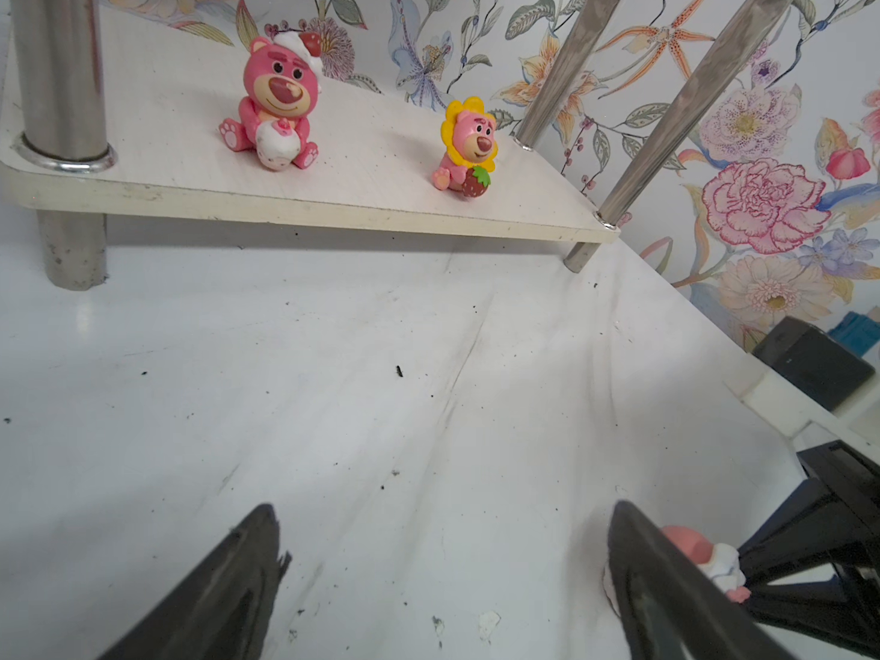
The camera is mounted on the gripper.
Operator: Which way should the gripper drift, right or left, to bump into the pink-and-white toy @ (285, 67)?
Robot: left
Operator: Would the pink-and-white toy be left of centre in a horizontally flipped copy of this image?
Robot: no
